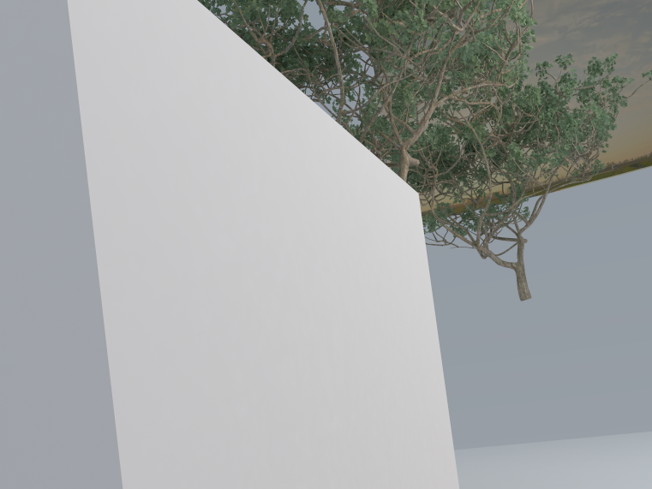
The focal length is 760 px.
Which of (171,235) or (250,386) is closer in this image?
(171,235)

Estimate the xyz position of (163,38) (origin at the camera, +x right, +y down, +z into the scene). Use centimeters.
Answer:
(-49, -62, 240)

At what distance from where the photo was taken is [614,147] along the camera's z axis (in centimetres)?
1797

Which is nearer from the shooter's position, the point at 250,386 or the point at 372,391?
the point at 250,386

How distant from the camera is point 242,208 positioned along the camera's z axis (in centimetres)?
272

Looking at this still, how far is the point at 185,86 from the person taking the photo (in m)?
2.48

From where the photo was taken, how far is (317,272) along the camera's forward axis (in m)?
3.35

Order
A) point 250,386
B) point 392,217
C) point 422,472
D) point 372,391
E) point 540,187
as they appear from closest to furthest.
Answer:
point 250,386, point 372,391, point 422,472, point 392,217, point 540,187

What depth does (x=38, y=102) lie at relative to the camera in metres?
1.95

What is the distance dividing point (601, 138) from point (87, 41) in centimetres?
1337

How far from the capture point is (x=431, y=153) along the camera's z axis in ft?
46.9

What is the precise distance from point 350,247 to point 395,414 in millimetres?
1006

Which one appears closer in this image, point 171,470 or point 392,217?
point 171,470

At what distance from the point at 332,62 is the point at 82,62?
730cm

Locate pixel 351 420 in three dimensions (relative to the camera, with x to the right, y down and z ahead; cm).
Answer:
(12, 81, 343)

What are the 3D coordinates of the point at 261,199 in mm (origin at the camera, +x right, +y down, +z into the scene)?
(-242, -168, 2901)

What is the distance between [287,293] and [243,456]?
79cm

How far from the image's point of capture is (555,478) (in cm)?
949

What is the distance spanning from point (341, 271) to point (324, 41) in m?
5.17

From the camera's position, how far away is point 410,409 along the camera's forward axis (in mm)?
4533

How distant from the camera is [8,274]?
1923mm

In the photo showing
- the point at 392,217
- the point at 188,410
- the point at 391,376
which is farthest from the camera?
the point at 392,217

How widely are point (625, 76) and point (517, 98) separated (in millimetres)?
5387
